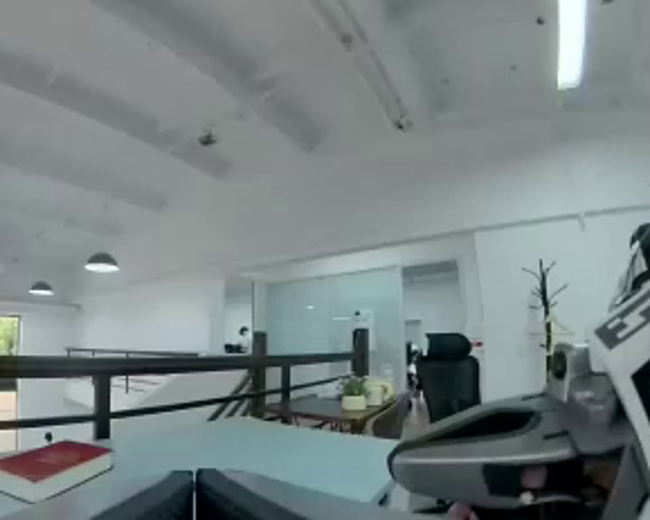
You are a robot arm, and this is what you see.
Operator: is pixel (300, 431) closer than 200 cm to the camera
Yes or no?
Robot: Yes.
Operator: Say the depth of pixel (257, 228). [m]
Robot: Estimated at 4.935 m.
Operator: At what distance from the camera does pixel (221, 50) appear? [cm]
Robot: Looks like 298.2 cm.
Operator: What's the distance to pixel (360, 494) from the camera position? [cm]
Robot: It's roughly 65.7 cm from the lens.
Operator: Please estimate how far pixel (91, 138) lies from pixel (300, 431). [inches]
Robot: About 169.8 in, straight-line.
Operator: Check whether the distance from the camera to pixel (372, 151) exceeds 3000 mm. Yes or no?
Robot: Yes.
